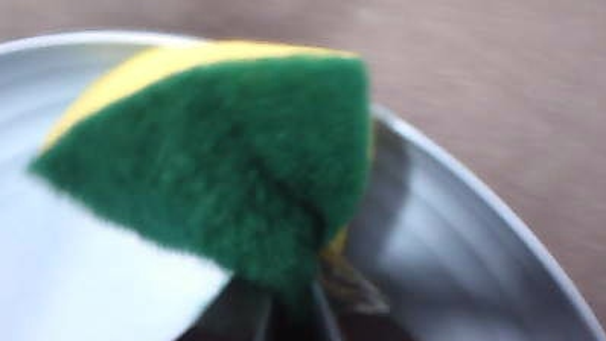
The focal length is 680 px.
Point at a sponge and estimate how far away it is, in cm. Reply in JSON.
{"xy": [224, 149], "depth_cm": 11.3}
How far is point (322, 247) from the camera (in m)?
0.122
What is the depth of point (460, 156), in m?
0.347
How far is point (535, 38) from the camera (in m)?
0.377
